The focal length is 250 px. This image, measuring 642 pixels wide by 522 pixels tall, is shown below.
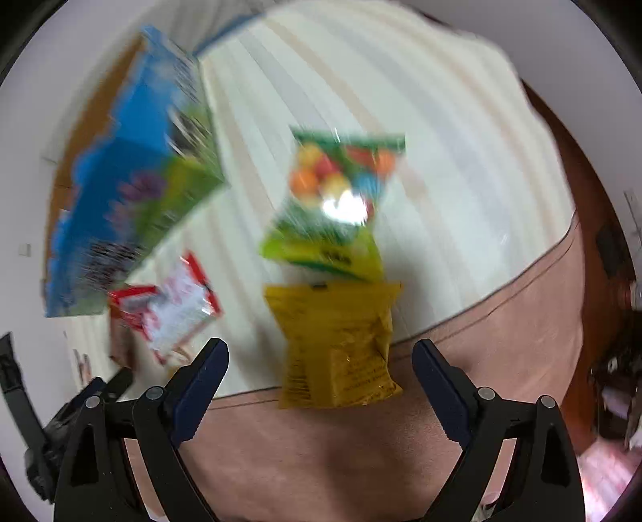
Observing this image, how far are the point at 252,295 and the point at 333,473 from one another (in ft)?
0.532

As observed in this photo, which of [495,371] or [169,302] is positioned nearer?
[495,371]

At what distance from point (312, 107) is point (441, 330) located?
6.83 inches

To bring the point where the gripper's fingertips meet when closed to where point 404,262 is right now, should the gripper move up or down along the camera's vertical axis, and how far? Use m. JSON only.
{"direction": "up", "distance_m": 0.043}

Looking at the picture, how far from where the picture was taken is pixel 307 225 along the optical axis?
145 millimetres

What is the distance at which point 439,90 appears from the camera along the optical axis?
0.392ft

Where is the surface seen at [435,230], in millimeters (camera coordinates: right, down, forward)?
(67, -25, 128)

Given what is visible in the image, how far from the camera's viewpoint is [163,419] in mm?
61

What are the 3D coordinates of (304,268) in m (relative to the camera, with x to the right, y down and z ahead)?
(-0.008, -0.003, 0.156)

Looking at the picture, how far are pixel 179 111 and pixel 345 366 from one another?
21.0 centimetres

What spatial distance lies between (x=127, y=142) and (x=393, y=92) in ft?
0.551

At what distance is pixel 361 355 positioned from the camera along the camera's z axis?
0.134 m

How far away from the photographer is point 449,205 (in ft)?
0.410

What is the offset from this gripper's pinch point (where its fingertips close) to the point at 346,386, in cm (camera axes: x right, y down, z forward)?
(1.7, 2.9, 0.5)

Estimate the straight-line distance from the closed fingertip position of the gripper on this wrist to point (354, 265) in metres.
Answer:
0.046

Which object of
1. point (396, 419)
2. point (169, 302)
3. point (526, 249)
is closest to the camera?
point (526, 249)

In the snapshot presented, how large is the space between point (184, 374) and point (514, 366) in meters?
0.187

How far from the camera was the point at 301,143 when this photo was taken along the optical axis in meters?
0.151

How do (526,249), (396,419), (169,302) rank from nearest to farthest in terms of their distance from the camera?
1. (526,249)
2. (396,419)
3. (169,302)

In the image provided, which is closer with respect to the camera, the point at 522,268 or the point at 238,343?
the point at 522,268

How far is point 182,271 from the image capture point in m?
0.193

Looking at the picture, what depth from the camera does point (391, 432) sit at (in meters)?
0.144

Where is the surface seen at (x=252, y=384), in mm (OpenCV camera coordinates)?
(-50, 86, 175)

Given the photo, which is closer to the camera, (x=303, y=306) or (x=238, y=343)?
(x=303, y=306)

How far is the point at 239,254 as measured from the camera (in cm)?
17.3

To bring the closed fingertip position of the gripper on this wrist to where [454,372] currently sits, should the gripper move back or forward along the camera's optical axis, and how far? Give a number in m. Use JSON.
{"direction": "back", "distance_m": 0.048}
